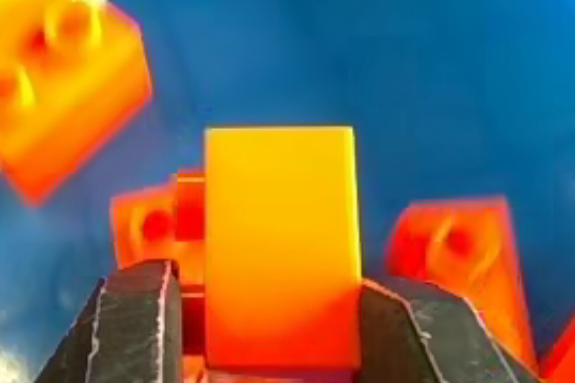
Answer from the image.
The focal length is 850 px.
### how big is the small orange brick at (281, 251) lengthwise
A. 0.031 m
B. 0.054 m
A. 0.031 m

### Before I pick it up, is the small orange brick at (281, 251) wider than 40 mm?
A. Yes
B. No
B. No

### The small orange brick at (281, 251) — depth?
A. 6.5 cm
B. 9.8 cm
B. 9.8 cm

